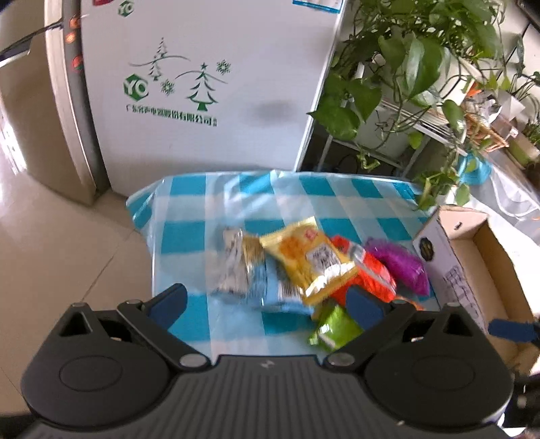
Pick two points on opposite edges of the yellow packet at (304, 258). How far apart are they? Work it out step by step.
Real size ~ 5.4 cm
Opposite edges: (286, 272), (330, 240)
Size in pixels = sqrt((330 - 286)**2 + (272 - 240)**2) = 54 px
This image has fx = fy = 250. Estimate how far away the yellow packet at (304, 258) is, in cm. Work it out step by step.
Distance = focal length * real size / size in pixels = 250 * 5.4 / 54 = 25.0 cm
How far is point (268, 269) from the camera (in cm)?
23.7
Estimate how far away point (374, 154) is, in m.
0.65
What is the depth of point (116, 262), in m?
0.56
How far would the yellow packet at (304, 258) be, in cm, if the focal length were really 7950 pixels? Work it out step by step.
Distance = focal length * real size / size in pixels = 7950 * 5.4 / 54 = 795.0 cm
